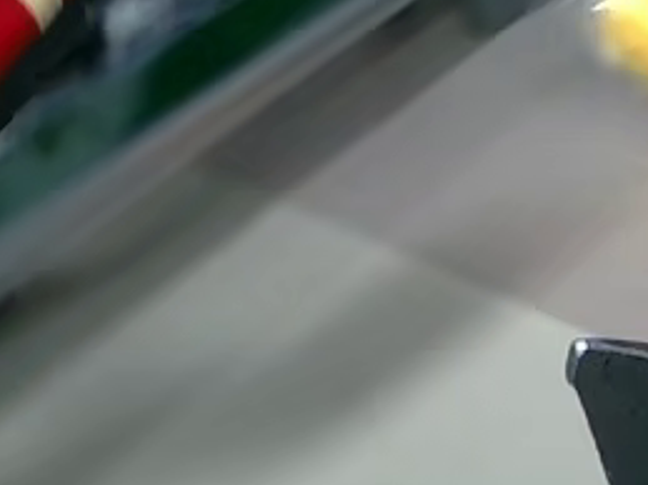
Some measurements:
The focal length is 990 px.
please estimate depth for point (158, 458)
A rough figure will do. 15 inches
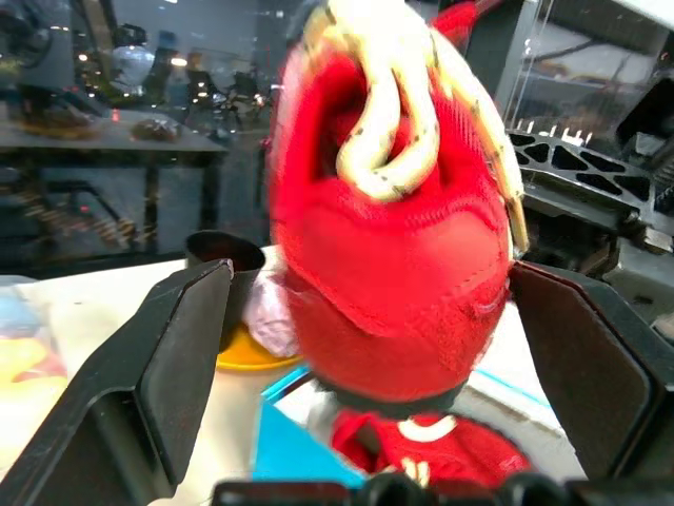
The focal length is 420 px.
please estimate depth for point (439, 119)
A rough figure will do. 3 inches
